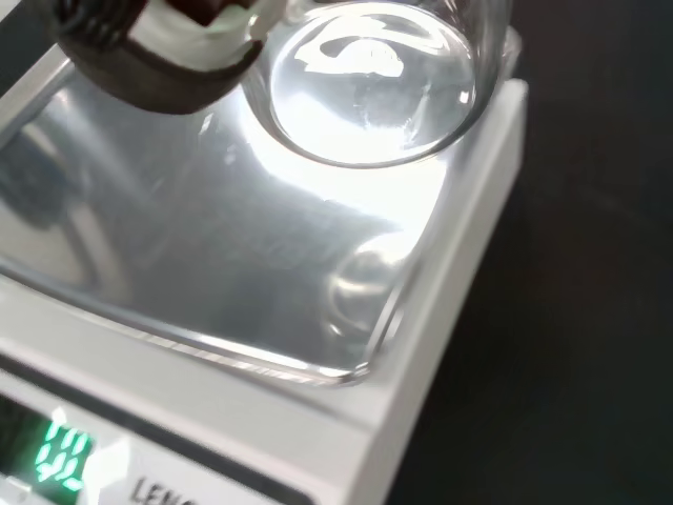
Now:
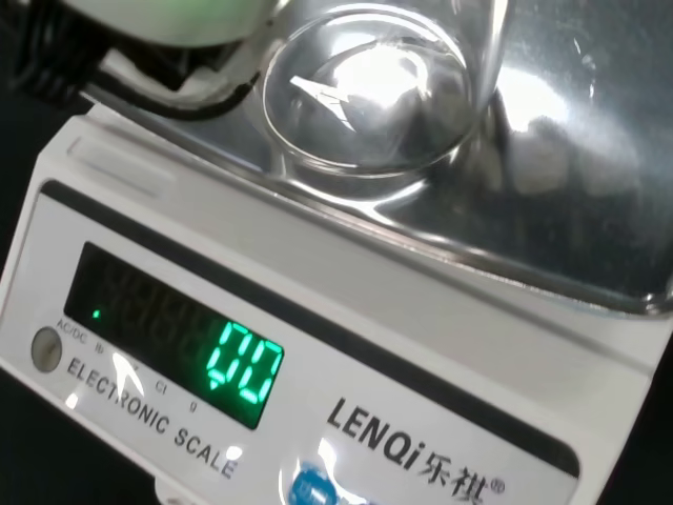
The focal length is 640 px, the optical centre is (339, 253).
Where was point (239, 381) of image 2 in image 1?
[63, 472]
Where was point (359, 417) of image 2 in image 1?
[155, 492]
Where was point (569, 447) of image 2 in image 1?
[309, 496]
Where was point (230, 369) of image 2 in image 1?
[56, 462]
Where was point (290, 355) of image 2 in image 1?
[102, 443]
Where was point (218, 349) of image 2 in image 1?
[45, 445]
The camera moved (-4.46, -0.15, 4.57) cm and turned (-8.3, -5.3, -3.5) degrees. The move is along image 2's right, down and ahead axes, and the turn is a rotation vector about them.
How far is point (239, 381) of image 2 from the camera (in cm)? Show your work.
Match in image 1: (63, 472)
Lens distortion: small
Without the rotation = (63, 472) rotated by (8.3, 5.3, 3.5) degrees = (130, 353)
Parallax in x = 130 − 239 = -109 px
Pixels from centre = 130 − 339 = -209 px
Depth = (focal length × move right − pixels from centre × move ahead) ÷ parallax = (640 × (-4.46) − (-209) × 4.57) ÷ (-109) = (-2854.4 − (-955.13)) ÷ (-109) = -1899.27 ÷ (-109) = 17.4 cm
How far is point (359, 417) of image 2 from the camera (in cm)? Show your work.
Match in image 1: (155, 492)
Lens distortion: small
Without the rotation = (155, 492) rotated by (8.3, 5.3, 3.5) degrees = (213, 378)
Parallax in x = 213 − 359 = -146 px
Pixels from centre = 213 − 339 = -126 px
Depth = (focal length × move right − pixels from centre × move ahead) ÷ parallax = (640 × (-4.46) − (-126) × 4.57) ÷ (-146) = (-2854.4 − (-575.82)) ÷ (-146) = -2278.58 ÷ (-146) = 15.6 cm
